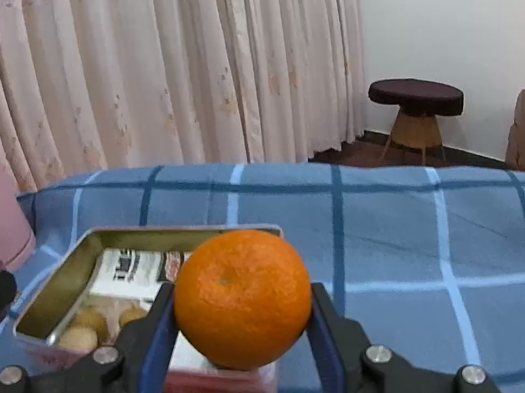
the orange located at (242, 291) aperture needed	4.4 cm.
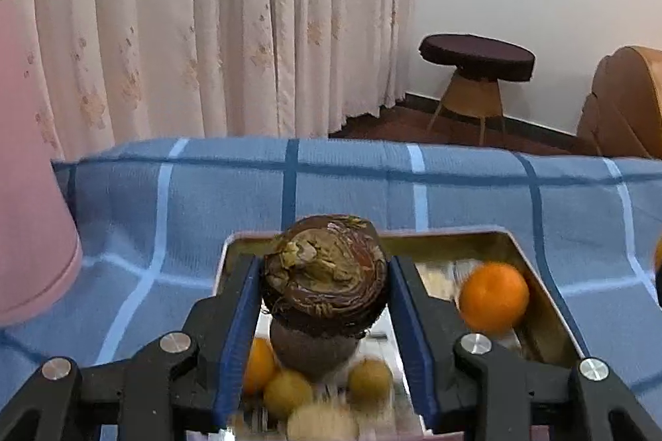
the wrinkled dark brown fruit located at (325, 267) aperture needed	3.4 cm.
